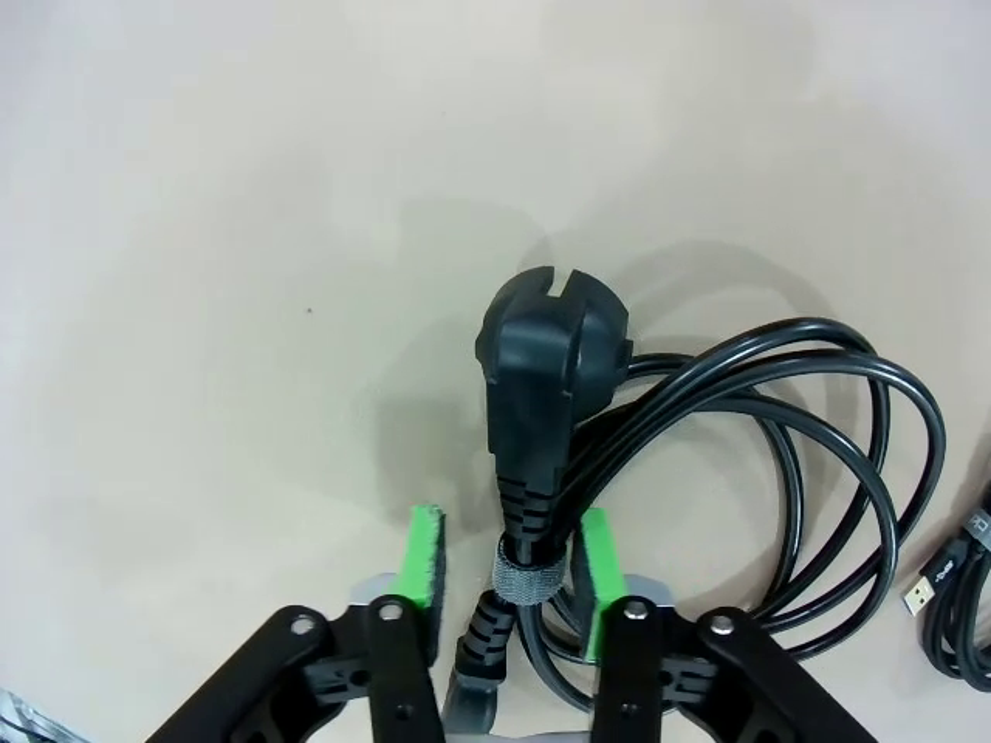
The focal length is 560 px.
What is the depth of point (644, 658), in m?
0.09
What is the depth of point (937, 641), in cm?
17.1
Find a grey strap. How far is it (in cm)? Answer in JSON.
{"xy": [524, 587], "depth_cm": 14.2}
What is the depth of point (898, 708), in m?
0.19
